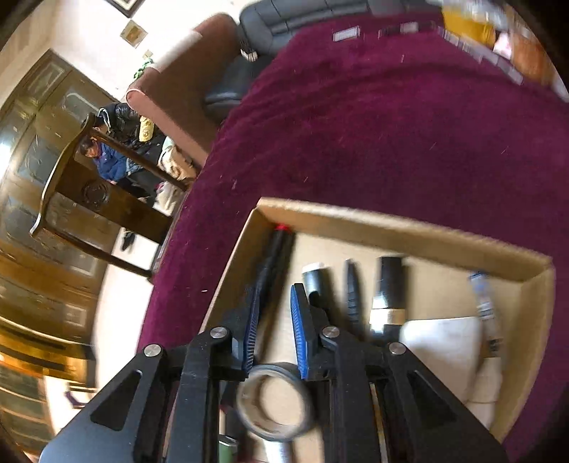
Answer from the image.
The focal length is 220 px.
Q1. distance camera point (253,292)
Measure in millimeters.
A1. Approximately 111 mm.

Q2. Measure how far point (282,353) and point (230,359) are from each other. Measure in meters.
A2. Approximately 0.077 m.

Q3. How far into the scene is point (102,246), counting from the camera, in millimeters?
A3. Approximately 2097 mm.

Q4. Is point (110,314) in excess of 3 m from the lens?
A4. No.

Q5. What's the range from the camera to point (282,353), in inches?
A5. Approximately 5.1 in.

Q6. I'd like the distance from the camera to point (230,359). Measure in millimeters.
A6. Approximately 66 mm.

